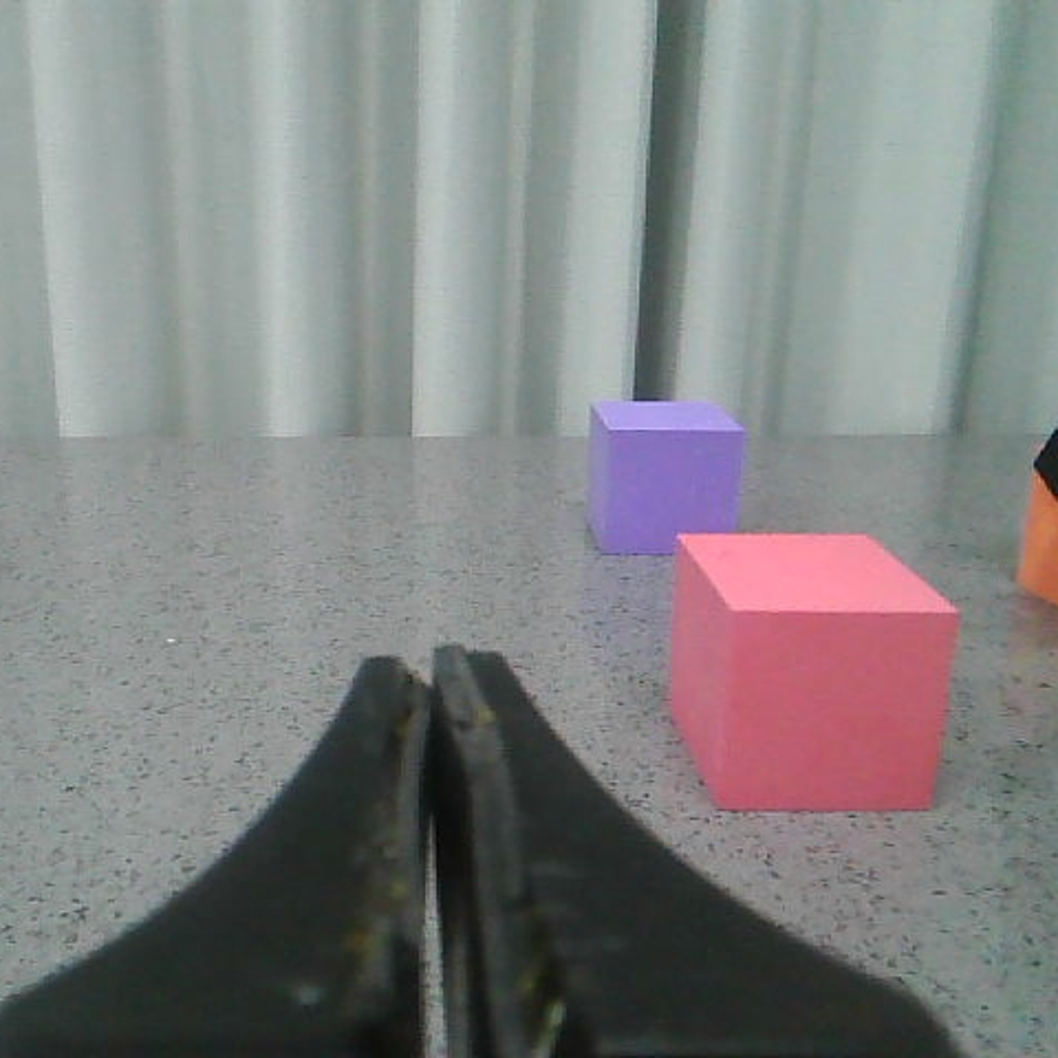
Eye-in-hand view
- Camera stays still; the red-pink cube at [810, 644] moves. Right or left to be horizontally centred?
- Left
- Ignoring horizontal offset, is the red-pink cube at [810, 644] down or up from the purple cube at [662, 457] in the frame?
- Down
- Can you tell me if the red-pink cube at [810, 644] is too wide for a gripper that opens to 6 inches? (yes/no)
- No
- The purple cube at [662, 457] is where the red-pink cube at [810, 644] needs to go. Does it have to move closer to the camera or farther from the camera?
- Farther
